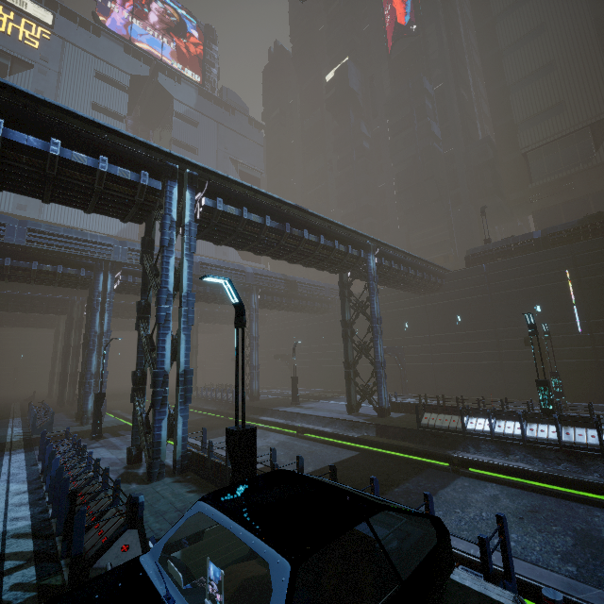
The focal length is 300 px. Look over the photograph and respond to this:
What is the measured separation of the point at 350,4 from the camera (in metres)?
61.3

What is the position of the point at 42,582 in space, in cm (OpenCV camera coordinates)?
(-478, 518, 557)

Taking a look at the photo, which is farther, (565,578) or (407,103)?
(407,103)

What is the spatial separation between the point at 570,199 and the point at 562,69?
55.5 ft

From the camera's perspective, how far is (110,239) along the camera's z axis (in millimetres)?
23938

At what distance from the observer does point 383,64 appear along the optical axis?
58.2m

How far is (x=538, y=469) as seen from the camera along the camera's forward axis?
35.8 ft

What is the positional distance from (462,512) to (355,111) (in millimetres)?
66982

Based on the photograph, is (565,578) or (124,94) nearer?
(565,578)

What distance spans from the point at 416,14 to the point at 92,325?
6889 centimetres

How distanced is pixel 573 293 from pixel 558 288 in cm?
103

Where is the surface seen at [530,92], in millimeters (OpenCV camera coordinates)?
(30052, -27573, 39656)

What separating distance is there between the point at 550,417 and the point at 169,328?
17.2 m

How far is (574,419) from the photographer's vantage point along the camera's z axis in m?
14.6

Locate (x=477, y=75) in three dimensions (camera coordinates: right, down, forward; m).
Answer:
(37.35, -48.43, 64.44)

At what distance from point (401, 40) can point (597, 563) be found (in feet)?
243

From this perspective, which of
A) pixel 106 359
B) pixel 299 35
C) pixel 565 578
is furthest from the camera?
pixel 299 35

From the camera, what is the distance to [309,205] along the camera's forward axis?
226 feet

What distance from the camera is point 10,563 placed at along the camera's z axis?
6156 millimetres

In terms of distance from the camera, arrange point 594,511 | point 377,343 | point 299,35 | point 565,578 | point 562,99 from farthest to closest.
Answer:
1. point 299,35
2. point 562,99
3. point 377,343
4. point 594,511
5. point 565,578

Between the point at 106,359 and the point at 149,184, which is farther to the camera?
the point at 106,359

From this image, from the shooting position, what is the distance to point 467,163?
4722 cm

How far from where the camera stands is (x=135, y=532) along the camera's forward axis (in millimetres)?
5840
